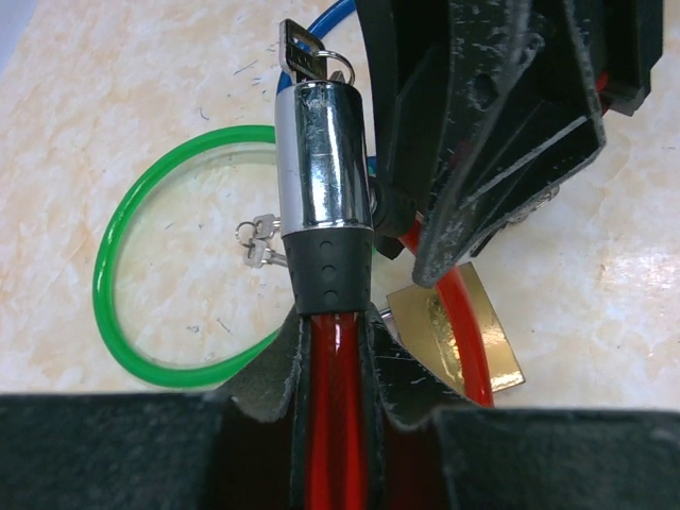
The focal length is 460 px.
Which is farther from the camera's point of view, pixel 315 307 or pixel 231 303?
pixel 231 303

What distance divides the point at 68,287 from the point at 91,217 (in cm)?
6.4

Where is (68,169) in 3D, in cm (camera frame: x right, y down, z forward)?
(-25.9, -8.2, 43.4)

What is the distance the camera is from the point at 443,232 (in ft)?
0.481

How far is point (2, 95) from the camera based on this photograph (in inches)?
21.13

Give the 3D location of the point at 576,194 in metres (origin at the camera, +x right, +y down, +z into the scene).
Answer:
(0.131, -0.033, 0.254)

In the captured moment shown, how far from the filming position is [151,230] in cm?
36.3

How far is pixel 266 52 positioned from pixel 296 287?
33.2 cm

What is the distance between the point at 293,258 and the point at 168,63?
399mm

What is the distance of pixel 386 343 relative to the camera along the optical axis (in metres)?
0.106

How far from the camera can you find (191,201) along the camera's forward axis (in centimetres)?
35.8

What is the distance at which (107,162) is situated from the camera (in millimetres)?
415

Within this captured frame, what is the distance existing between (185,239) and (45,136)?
0.821 ft

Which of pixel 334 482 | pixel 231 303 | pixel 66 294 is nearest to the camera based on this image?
pixel 334 482

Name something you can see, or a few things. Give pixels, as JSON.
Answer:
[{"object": "red cable", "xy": [338, 436]}]

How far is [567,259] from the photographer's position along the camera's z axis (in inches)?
9.58

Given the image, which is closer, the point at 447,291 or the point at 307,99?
the point at 307,99

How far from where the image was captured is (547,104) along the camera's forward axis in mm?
140
